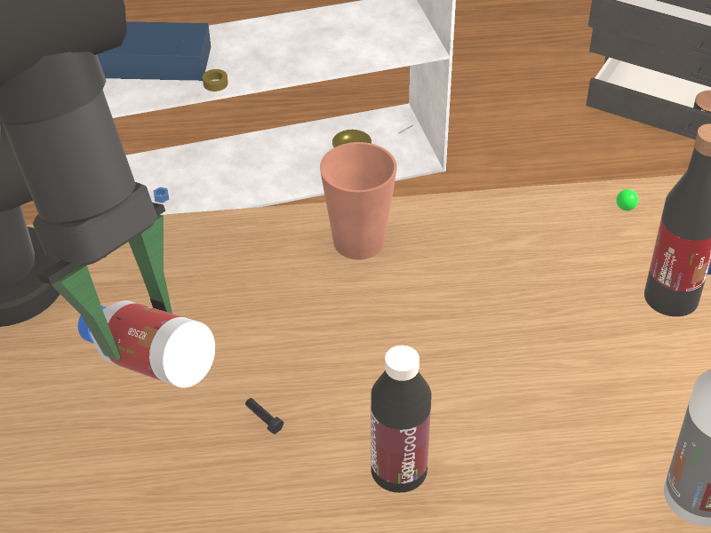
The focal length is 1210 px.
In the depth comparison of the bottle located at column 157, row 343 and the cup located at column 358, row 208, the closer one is the bottle.
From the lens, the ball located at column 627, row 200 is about 1.42 meters away.
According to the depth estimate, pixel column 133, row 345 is 0.87 meters from the camera.
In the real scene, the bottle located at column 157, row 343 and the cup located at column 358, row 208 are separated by 0.49 meters, point to point.
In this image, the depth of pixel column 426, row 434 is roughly 1.11 meters.
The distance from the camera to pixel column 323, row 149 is 2.85 meters.
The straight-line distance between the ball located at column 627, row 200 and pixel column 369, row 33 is 1.32 meters.
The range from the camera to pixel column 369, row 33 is 2.63 meters.
